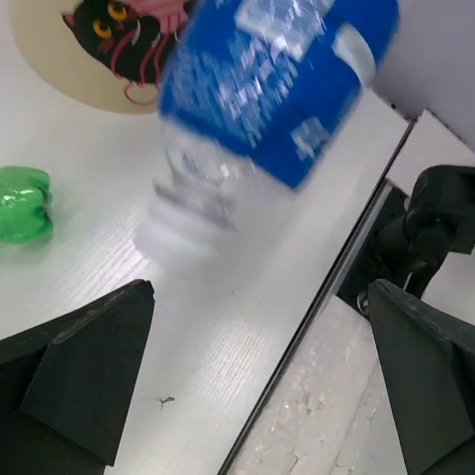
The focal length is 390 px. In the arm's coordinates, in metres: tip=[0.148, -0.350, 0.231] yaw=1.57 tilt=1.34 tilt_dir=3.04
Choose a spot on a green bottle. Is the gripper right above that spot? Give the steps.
Green bottle: at (1, 203)
Spot straight below the gripper: (163, 361)
Gap right in the picture ≈ -0.139 m
Gap up in the picture ≈ 0.099 m
Picture right, in the arm's axes = (cos(yaw), sin(yaw)) = (cos(1.57), sin(1.57)) = (0.001, 1.000)
Picture up, in the arm's axes = (-sin(yaw), cos(yaw)) = (-1.000, 0.001)
Move = gap right · picture right + gap up · picture up = -0.139 · (0.001, 1.000) + 0.099 · (-1.000, 0.001) = (-0.099, -0.139) m
New position = tip + move = (0.148, -0.350) + (-0.099, -0.139) = (0.049, -0.489) m
Length of the move = √((-0.099)² + (-0.139)²) = 0.171 m
Lined up (within 0.02 m)? 0.171 ≥ 0.02, so no
